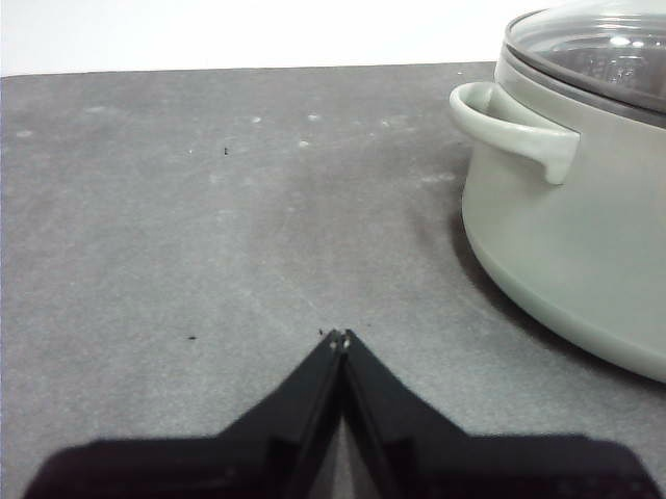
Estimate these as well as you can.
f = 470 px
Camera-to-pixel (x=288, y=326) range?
27.5 centimetres
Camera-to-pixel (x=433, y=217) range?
37.1 centimetres
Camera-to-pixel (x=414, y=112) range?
55.6 centimetres
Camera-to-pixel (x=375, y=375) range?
10.1 centimetres
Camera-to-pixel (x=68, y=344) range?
26.2 centimetres
